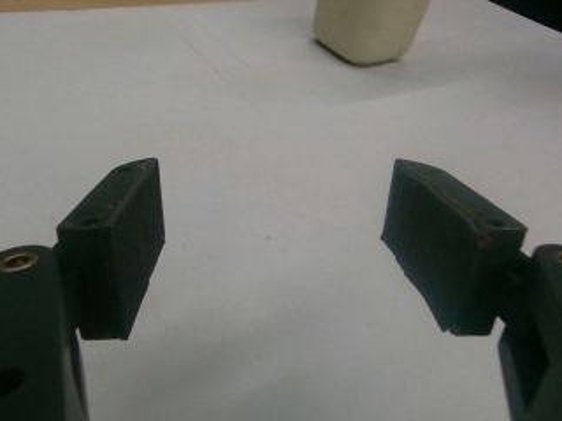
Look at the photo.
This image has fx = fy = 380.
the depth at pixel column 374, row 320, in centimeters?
17.5 centimeters
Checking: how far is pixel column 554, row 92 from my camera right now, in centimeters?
40.4 centimeters
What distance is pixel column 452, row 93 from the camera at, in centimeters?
36.2 centimeters
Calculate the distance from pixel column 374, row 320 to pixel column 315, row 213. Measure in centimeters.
6.8 centimeters
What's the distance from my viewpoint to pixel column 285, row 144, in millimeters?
258 millimeters
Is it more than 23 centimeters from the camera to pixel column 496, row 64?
yes
